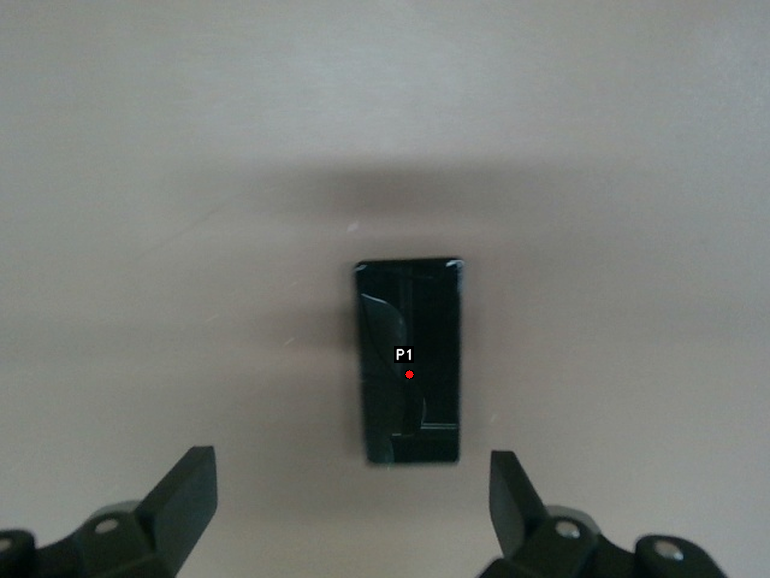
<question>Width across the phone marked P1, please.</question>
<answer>69 mm</answer>
